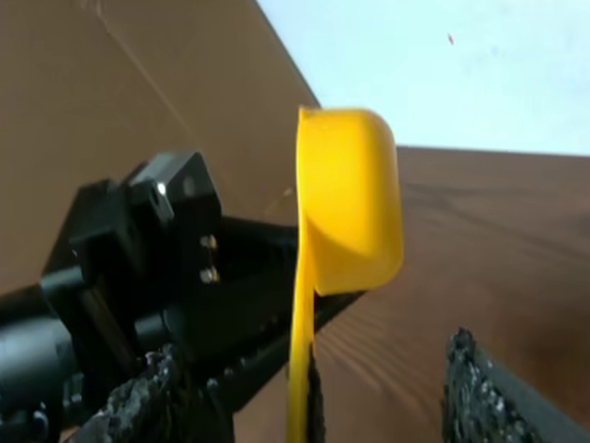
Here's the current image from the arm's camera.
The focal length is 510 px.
* **the point at (495, 259)/the point at (261, 134) closer to camera:** the point at (495, 259)
* **the point at (284, 190) minus the point at (551, 291) depth:** 45 cm
* **camera proximity the point at (411, 32) vs the point at (247, 274):** the point at (247, 274)
* **the point at (258, 242) depth:** 20 cm
